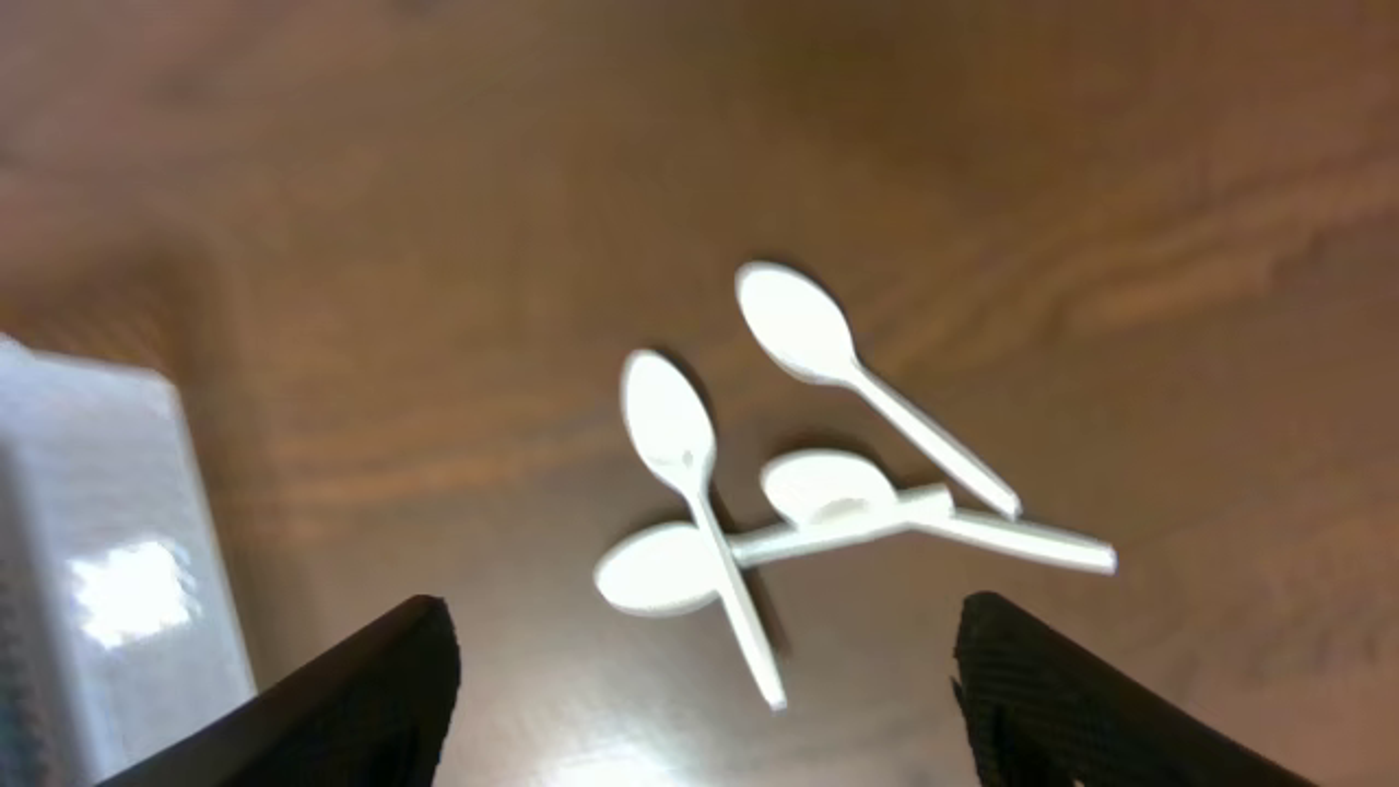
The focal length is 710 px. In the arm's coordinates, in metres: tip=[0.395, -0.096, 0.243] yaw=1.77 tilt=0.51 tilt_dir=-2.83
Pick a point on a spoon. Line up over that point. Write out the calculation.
Spoon: at (663, 407)
Going straight down, the gripper lands at: (728, 504)
Offset right in the picture ≈ -0.031 m
Offset up in the picture ≈ 0.047 m
Picture right, in the arm's axes = (cos(yaw), sin(yaw)) = (cos(1.77), sin(1.77)) = (-0.198, 0.980)
Picture up, in the arm's axes = (-sin(yaw), cos(yaw)) = (-0.980, -0.198)
Move = offset right · picture right + offset up · picture up = -0.031 · (-0.198, 0.980) + 0.047 · (-0.980, -0.198) = (-0.040, -0.040) m
New position = tip + move = (0.395, -0.096) + (-0.040, -0.040) = (0.355, -0.136) m
Distance to move = √((-0.040)² + (-0.040)²) = 0.057 m
Already lined up (within 0.02 m)? 0.057 ≥ 0.02, so no
